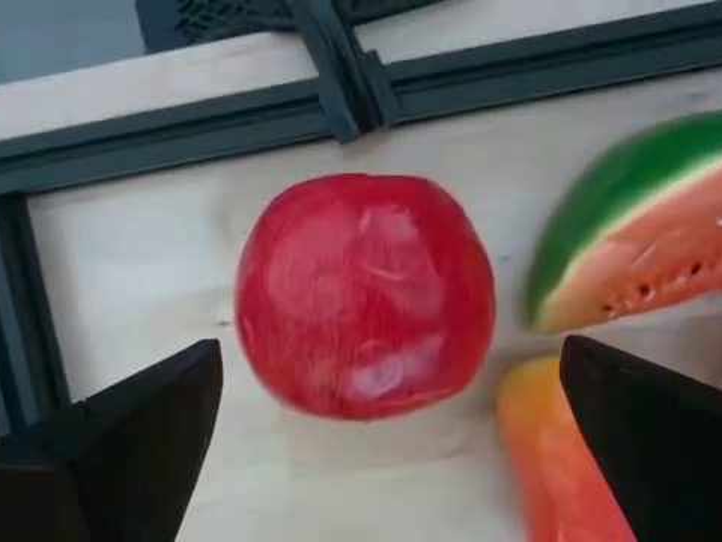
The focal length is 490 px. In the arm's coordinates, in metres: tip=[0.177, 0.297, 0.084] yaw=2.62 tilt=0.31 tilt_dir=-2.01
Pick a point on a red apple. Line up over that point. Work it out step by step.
Red apple: pixel (366, 294)
Where the gripper would land: (387, 344)
Gap right in the picture: about -0.005 m
Gap up in the picture: about 0.013 m
Picture right, in the arm's axes = (cos(yaw), sin(yaw)) = (cos(2.62), sin(2.62)) = (-0.867, 0.498)
Picture up, in the arm's axes = (-sin(yaw), cos(yaw)) = (-0.498, -0.867)
Move = gap right * picture right + gap up * picture up = -0.005 * (-0.867, 0.498) + 0.013 * (-0.498, -0.867) = (-0.002, -0.014) m
Goal = tip + move = (0.177, 0.297) + (-0.002, -0.014) = (0.175, 0.283) m
Distance to move = sqrt((-0.002)^2 + (-0.014)^2) = 0.014 m
Lined up before moving (within 0.02 m)? 0.014 < 0.02, so yes
